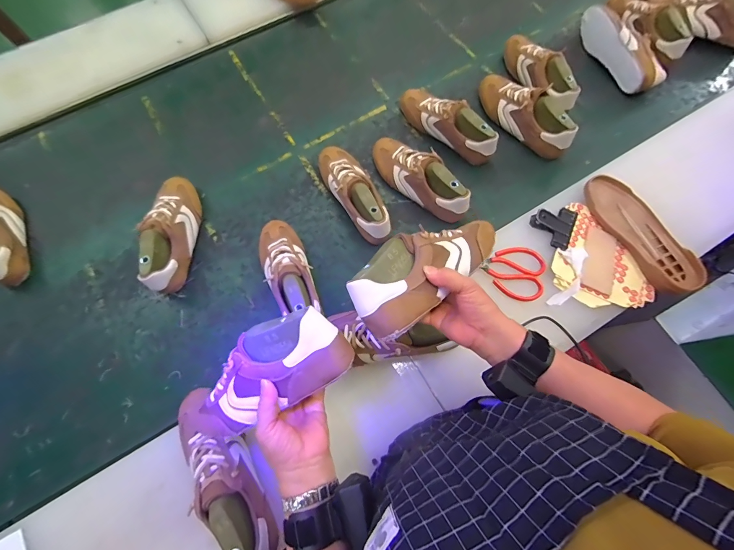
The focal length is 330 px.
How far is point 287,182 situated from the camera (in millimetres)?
774

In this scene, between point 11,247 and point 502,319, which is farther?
point 11,247

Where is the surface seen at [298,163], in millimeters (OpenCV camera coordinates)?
(-166, -268, 794)

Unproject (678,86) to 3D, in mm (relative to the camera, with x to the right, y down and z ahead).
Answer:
(785, -475, 831)

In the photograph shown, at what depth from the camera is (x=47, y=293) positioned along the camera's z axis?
2.256 feet

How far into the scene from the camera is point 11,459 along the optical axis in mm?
581

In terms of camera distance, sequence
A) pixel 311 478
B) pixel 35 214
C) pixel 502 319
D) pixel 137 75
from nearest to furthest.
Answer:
pixel 311 478 → pixel 502 319 → pixel 35 214 → pixel 137 75

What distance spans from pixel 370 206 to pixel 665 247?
1.819ft

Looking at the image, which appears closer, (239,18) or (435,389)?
(435,389)

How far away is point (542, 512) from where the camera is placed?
0.679ft

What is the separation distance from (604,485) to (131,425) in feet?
2.318

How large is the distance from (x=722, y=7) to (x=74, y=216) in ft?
5.386

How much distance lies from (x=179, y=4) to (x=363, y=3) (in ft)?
1.697

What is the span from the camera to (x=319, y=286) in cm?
66.3

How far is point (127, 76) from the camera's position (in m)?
0.883

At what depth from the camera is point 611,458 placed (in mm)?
214

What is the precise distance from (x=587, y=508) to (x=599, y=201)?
2.064 ft

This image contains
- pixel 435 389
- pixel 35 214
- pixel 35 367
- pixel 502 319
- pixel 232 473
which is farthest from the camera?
pixel 35 214

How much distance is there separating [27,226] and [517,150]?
114.1 centimetres

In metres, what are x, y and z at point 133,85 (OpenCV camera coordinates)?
(-0.623, -0.505, 0.881)

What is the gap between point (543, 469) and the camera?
8.97 inches

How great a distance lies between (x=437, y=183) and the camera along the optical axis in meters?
0.669
